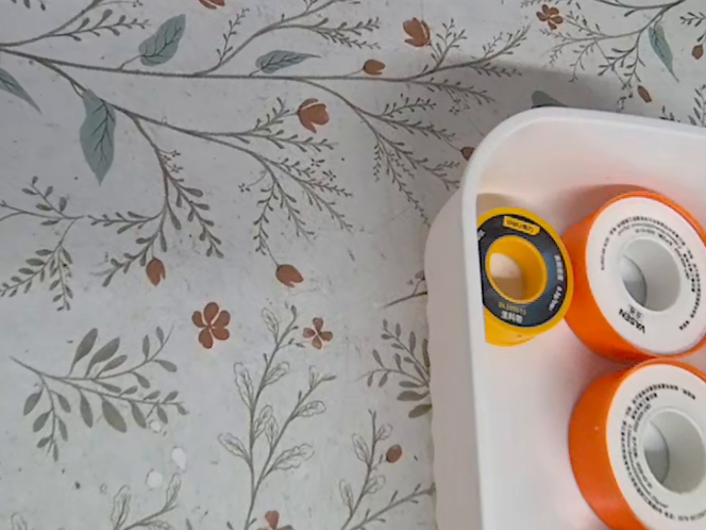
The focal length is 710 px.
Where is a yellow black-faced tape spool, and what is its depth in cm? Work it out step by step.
Position in the image: (526, 278)
Edge pixels: (518, 209), (532, 337)
Span in pixels = √((532 − 518)² + (337 − 209)²) = 129 px
True span ≈ 5.3 cm
Depth = focal length × true span ÷ span in pixels = 710 × 5.3 ÷ 129 = 29.2 cm
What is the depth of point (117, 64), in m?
0.316
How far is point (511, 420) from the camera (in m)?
0.304
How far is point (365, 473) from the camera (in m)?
0.290
